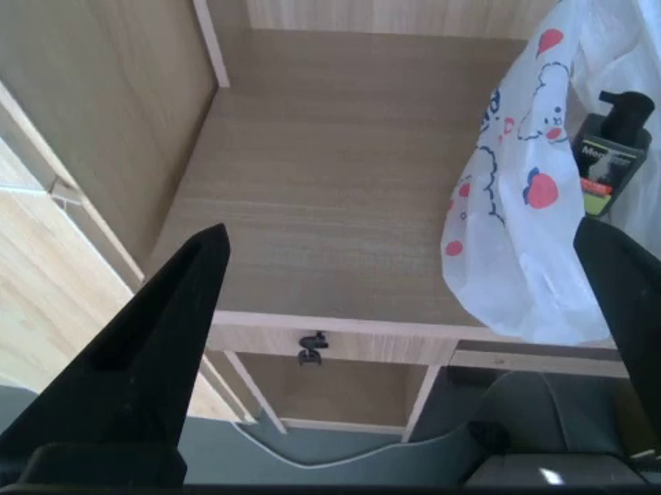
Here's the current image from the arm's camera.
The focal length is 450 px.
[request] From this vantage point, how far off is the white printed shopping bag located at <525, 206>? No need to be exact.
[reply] Approximately 347mm.
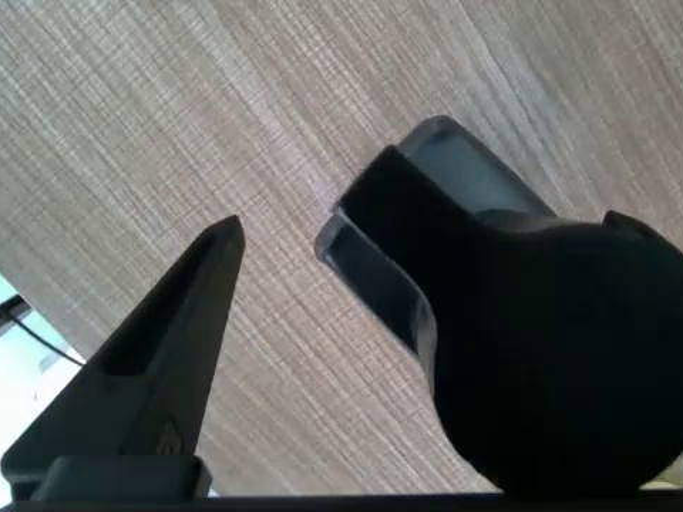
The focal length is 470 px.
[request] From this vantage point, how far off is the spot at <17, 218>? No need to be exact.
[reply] Approximately 192mm.
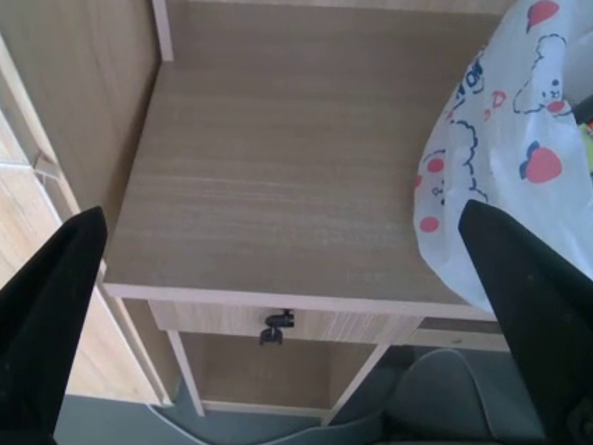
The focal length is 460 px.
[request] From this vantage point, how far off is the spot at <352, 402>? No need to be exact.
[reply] Approximately 1084mm.
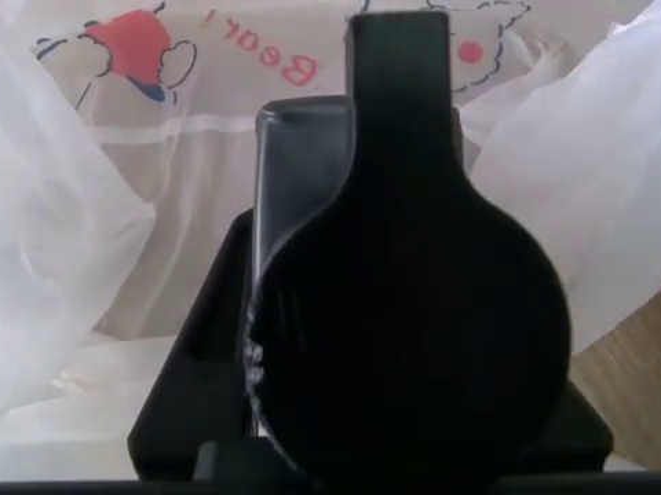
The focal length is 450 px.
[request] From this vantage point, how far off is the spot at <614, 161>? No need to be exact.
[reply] Approximately 103mm.
